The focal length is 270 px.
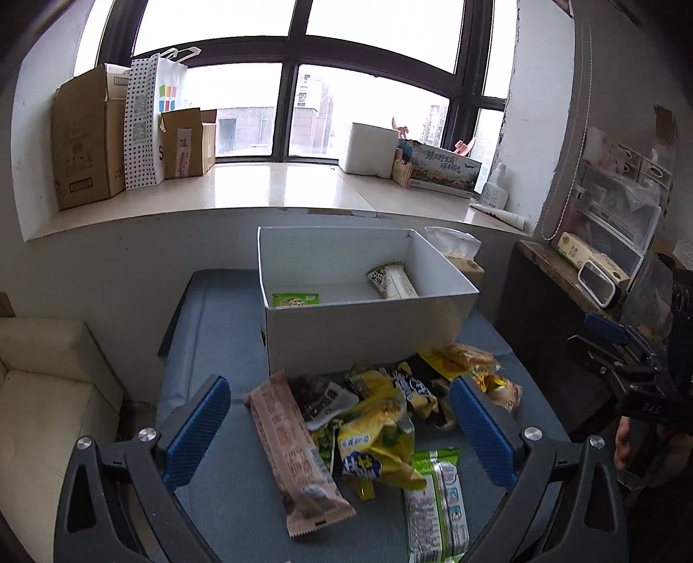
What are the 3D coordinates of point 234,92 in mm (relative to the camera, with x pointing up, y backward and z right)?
(752, -687, -388)

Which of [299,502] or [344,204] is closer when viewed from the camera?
[299,502]

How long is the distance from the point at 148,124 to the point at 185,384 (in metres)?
0.669

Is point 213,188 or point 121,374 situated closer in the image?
point 213,188

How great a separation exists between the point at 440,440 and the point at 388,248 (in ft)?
1.144

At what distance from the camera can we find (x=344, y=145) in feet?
2.591

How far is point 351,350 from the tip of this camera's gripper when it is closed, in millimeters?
199

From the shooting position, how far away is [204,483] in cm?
19.9

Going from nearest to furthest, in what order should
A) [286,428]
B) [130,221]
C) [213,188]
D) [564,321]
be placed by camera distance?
1. [286,428]
2. [130,221]
3. [213,188]
4. [564,321]

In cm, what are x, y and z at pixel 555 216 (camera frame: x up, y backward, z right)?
(26.4, -60.8, 67.3)

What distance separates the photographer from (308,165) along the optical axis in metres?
0.862

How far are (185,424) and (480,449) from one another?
0.340 feet

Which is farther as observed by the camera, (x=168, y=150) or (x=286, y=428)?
(x=168, y=150)

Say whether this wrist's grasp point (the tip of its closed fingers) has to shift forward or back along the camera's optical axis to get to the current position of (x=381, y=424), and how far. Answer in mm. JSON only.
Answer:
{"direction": "forward", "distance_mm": 95}

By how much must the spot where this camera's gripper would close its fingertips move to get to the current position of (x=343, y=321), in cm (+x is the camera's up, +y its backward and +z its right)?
(1.1, -16.1, 0.2)

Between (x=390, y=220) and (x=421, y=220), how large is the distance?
0.244 feet

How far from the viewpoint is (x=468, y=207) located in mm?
754

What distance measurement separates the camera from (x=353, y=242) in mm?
467

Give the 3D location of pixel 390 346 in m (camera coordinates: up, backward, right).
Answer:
(-0.062, -0.347, 0.064)

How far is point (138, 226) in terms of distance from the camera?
1.290 feet

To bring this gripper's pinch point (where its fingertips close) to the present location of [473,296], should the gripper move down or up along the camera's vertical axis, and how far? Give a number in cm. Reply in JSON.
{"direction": "up", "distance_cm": 4.1}

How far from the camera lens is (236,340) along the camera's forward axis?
1.201 feet

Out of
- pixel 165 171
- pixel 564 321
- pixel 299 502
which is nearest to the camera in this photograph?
pixel 299 502

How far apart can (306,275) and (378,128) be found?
23.26 inches

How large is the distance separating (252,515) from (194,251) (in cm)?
46.4

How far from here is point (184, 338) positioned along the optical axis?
0.347 metres

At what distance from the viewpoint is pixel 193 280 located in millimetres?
464
